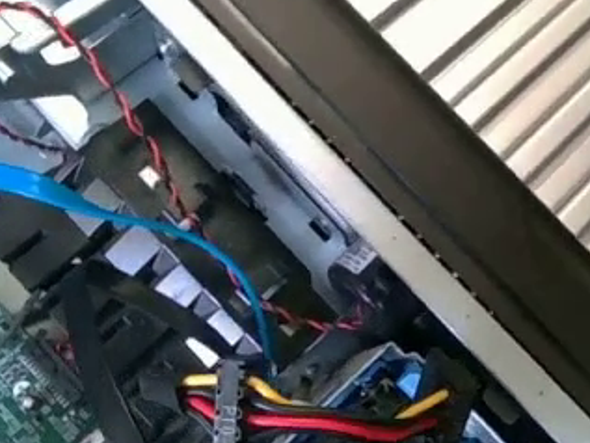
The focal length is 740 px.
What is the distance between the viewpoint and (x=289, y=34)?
0.672 ft

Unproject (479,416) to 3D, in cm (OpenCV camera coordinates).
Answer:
(5.1, 5.4, 19.7)

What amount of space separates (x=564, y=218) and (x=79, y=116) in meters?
0.248

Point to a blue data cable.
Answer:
[2, 174]

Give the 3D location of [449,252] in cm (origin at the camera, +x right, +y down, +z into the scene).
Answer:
(4.2, 0.8, 19.4)

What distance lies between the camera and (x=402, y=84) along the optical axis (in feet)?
0.673

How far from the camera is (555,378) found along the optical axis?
0.618 feet

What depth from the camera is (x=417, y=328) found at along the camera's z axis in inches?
8.48

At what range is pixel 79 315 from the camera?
0.606ft

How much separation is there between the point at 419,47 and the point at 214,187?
186 mm

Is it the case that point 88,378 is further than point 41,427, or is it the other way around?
point 41,427

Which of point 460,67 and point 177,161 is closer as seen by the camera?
point 177,161

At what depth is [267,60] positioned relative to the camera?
203 millimetres

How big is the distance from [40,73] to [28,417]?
0.522 ft

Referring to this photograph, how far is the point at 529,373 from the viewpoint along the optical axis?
0.614 ft

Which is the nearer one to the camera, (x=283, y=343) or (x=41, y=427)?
(x=283, y=343)

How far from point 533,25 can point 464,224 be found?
0.256 m

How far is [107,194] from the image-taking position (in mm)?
263
